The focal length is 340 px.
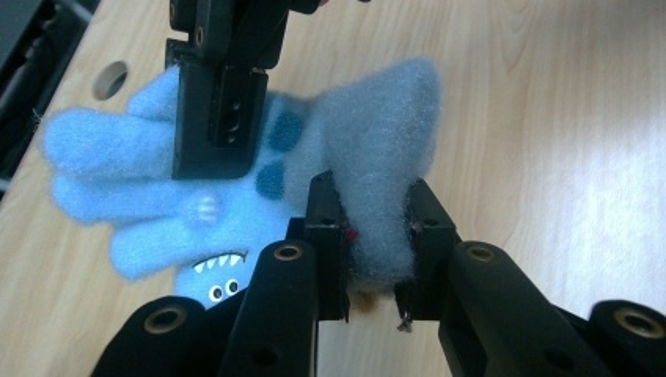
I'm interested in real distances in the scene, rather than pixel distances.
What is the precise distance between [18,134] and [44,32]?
43.7cm

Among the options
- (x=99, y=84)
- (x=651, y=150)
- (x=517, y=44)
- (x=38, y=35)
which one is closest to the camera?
(x=651, y=150)

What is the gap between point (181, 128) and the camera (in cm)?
8.6

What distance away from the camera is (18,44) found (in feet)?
4.086

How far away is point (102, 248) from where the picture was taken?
0.291 meters

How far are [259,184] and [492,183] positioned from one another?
15.2 centimetres

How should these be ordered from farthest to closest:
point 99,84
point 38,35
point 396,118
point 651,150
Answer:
point 38,35
point 99,84
point 651,150
point 396,118

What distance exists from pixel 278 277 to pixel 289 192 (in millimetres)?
46

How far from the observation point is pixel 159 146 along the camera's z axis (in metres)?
0.096

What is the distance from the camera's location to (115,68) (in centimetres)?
37.2

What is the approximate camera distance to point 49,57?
1424 millimetres

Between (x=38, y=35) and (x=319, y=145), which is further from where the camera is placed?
(x=38, y=35)

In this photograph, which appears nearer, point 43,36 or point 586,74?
point 586,74

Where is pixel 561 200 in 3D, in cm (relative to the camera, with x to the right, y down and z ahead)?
(12.7, 0.7, 18.6)

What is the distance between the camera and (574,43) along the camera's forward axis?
0.211 m

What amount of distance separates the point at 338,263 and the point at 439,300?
1.00 inches

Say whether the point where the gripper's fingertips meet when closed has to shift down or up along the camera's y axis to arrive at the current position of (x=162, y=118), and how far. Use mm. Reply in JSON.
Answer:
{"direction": "up", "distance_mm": 26}

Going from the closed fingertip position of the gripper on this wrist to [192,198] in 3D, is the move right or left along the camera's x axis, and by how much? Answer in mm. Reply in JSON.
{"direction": "left", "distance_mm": 53}

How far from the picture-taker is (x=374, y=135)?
86 mm

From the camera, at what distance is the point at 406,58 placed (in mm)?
248

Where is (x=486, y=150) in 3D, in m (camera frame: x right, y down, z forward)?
(0.095, -0.023, 0.209)

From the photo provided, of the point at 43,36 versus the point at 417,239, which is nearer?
the point at 417,239

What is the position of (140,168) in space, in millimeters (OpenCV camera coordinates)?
(-59, -6, 105)

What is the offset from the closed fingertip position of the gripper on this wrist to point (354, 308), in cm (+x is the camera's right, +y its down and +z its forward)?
(0.3, 6.6, 9.2)

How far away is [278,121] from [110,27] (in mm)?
422

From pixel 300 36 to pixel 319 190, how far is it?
0.802ft

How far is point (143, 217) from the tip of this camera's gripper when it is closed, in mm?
74
